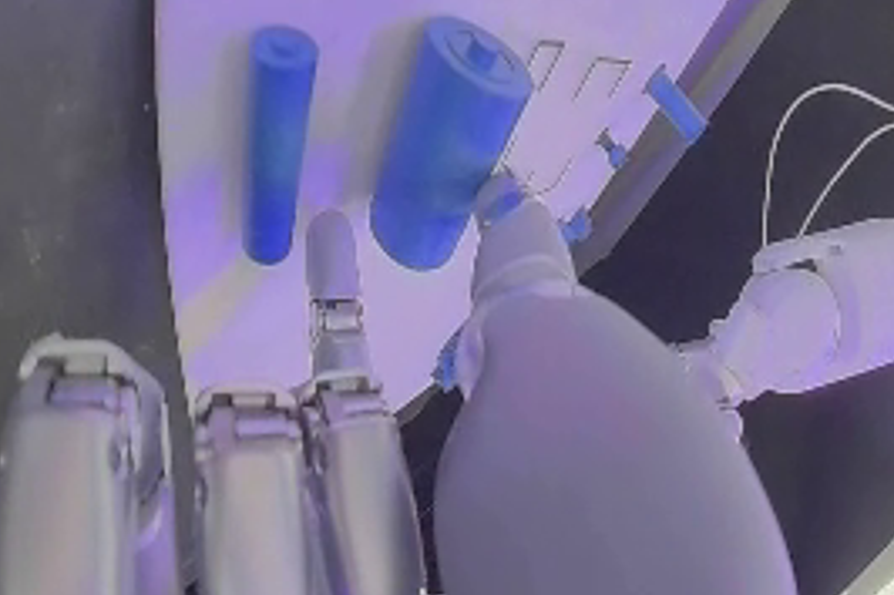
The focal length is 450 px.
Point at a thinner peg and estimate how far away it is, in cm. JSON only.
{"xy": [277, 136], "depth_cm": 8.8}
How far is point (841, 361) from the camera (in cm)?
29.6
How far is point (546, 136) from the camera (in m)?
0.194
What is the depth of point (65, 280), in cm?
9.0
